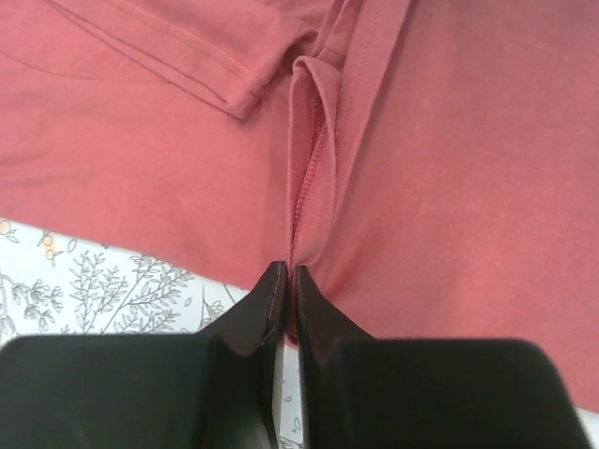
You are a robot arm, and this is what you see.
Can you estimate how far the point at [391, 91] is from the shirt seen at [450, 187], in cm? 5.5 cm
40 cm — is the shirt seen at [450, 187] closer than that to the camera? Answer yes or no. yes
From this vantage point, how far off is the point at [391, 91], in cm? 17.9 cm
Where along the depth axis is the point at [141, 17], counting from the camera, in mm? 202 mm
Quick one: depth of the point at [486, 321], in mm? 176 mm
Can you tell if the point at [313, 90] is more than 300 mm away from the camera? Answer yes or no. no
